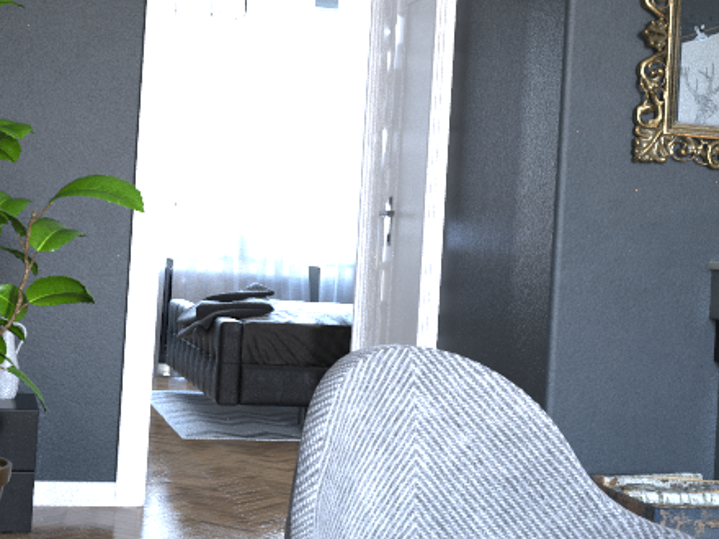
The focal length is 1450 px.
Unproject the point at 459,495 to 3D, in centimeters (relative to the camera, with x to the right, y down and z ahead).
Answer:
(15, 33, 216)

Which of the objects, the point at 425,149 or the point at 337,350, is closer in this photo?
the point at 425,149

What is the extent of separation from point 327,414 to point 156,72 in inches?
129

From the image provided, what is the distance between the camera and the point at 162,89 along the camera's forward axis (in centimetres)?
509

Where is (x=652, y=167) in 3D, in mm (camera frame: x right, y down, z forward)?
(887, -309, 4365)

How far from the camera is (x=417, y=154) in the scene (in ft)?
19.1

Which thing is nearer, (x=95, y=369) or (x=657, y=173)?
(x=657, y=173)

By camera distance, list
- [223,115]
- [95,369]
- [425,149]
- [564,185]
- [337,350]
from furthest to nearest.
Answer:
[223,115] → [337,350] → [425,149] → [95,369] → [564,185]

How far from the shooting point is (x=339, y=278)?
9.94 meters

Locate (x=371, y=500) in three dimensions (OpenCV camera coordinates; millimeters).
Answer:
(18, 329, 2083)

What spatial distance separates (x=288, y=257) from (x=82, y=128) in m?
4.86

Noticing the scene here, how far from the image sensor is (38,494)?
5037 mm

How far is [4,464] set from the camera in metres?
4.04

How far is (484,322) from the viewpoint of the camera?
4.86 m

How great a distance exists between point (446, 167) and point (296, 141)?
4577 mm

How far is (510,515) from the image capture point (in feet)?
7.12

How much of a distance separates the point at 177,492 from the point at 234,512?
40cm

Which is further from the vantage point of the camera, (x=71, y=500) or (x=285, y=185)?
(x=285, y=185)

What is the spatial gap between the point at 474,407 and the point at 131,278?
3061mm

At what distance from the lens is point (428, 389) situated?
2.17 m

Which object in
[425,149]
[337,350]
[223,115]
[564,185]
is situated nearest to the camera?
[564,185]

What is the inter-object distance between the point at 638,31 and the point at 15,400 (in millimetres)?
2298

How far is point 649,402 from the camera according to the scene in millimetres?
4384
